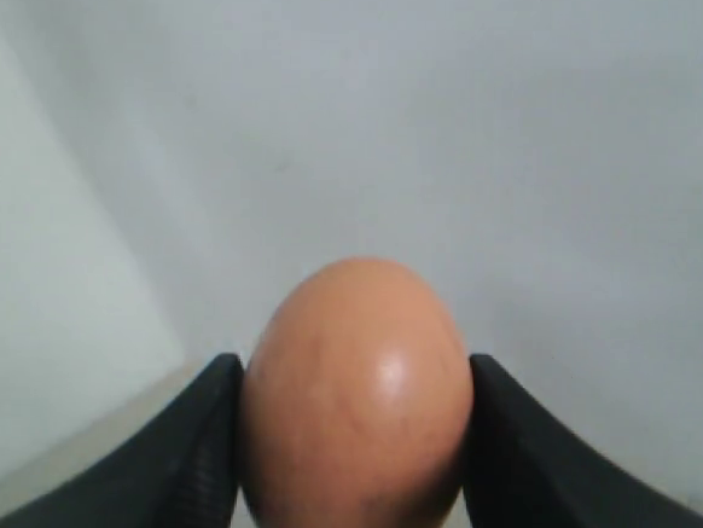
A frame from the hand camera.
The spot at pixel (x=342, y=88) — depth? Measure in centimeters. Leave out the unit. 45.4
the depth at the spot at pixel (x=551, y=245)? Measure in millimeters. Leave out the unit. 414
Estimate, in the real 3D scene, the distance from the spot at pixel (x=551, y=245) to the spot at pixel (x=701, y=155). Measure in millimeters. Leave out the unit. 112
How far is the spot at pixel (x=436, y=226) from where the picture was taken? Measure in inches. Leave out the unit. 18.5
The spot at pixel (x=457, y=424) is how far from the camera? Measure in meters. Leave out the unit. 0.102
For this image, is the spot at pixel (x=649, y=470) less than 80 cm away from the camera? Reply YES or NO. YES
